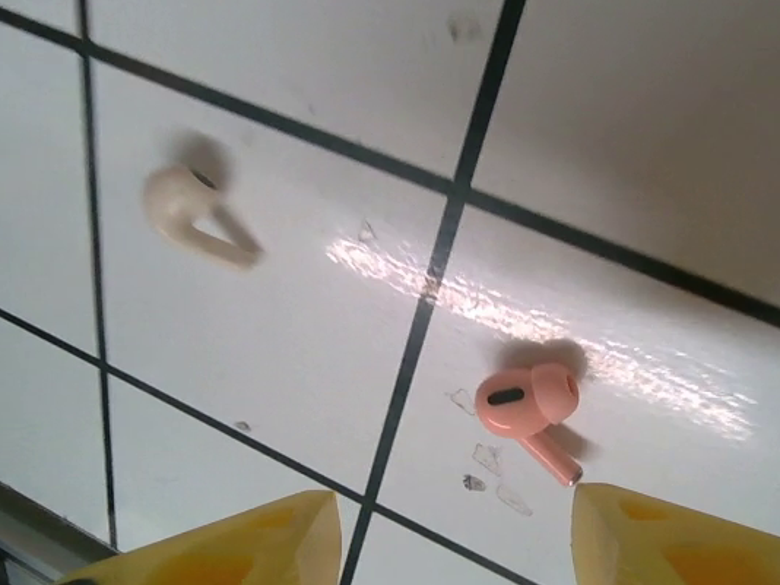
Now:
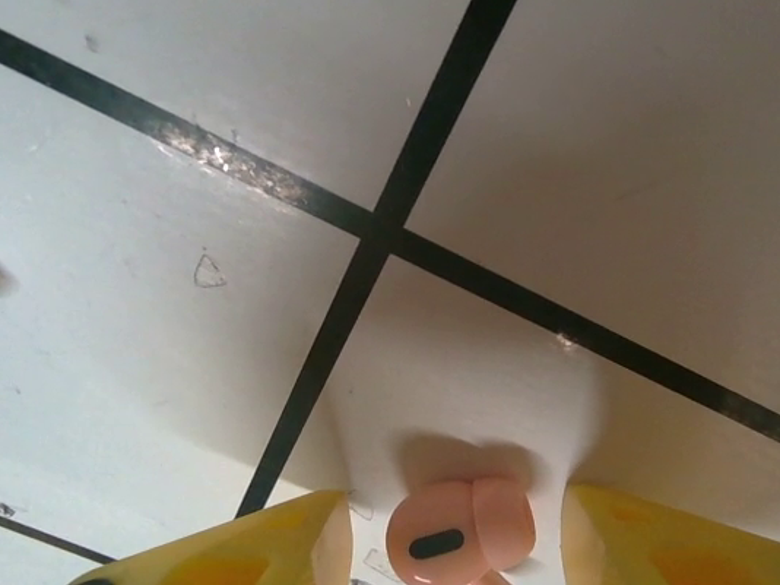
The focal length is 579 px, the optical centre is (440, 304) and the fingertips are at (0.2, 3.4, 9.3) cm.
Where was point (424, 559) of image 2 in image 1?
[497, 405]
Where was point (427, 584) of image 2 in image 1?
[504, 430]
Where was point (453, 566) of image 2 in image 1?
[518, 416]
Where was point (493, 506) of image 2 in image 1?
[545, 375]
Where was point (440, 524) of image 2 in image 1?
[508, 384]
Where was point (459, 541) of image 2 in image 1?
[520, 395]
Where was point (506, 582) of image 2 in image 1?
[568, 458]
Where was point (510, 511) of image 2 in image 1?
[556, 378]
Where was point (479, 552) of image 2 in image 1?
[534, 402]
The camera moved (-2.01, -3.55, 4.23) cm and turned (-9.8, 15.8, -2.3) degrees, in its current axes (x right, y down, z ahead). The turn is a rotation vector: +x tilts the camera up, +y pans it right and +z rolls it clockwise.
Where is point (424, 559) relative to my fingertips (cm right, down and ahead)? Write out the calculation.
In image 1: (497, 405)
Lens distortion: small
Corrected for the turn = (497, 405) rotated by (9.8, -15.8, 2.3) degrees = (334, 304)
Disparity in y = 304 - 559 = -255 px
Pixels from centre = 304 - 304 = 0 px
Depth = (focal length × move down - pixels from centre × move ahead) / disparity = (579 × (-3.55) - 0 × 4.23) / (-255) = (-2055.45 - 0) / (-255) = -2055.45 / (-255) = 8.1 cm
Right of the camera = (x - centre x) × depth / focal length = (424 - 440) × 8.1 / 579 = -0.2 cm
Down from the camera = (y - centre y) × depth / focal length = (559 - 304) × 8.1 / 579 = 3.6 cm
Offset = (right, down, depth) - fingertips = (-0.2, 3.6, 8.1) - (0.2, 3.4, 9.3) = (-0.4, 0.2, -1.2) cm
Would the fingertips close on that exact spot? yes
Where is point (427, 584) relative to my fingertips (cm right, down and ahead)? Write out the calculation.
In image 1: (504, 430)
Lens distortion: small
Corrected for the turn = (504, 430) rotated by (9.8, -15.8, 2.3) degrees = (340, 328)
Disparity in y = 328 - 584 = -256 px
Pixels from centre = 328 - 304 = 24 px
Depth = (focal length × move down - pixels from centre × move ahead) / disparity = (579 × (-3.55) - 24 × 4.23) / (-256) = (-2055.45 - 101.52) / (-256) = -2156.97 / (-256) = 8.4 cm
Right of the camera = (x - centre x) × depth / focal length = (427 - 440) × 8.4 / 579 = -0.2 cm
Down from the camera = (y - centre y) × depth / focal length = (584 - 304) × 8.4 / 579 = 4.1 cm
Offset = (right, down, depth) - fingertips = (-0.2, 4.1, 8.4) - (0.2, 3.4, 9.3) = (-0.4, 0.7, -0.9) cm
Would the fingertips close on that exact spot? yes
